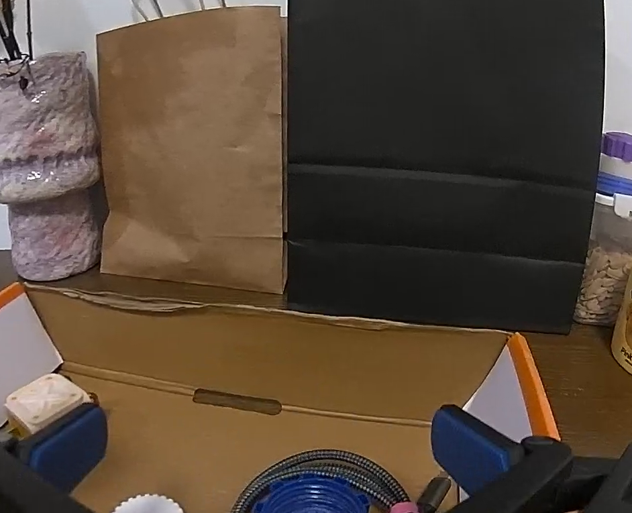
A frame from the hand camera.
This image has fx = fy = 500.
<question>What's the camera depth reading for the point at [513, 504]? No need to be exact.</question>
<answer>Roughly 7 cm.</answer>
<question>Guess how far the point at [219, 450] is from the lens. No need to be exact.</question>
<answer>Roughly 27 cm.</answer>
<question>Taking depth into account, what's the distance between the point at [51, 109] and the open cardboard box seen at [284, 343]? No need to be exact.</question>
<answer>Roughly 34 cm.</answer>
<question>Does the open cardboard box seen at [284, 343] lie beyond 13 cm of the camera? True or false?</question>
<answer>True.</answer>
<question>Now find how far the point at [388, 267] is from the point at [435, 189]. No need to be exact.</question>
<answer>Roughly 8 cm.</answer>
<question>does the point at [51, 109] sit further than 20 cm away from the lens
True or false?</question>
<answer>True.</answer>
<question>Does the gap between the lens and the point at [435, 189] exceed 90 cm? True or false?</question>
<answer>False.</answer>
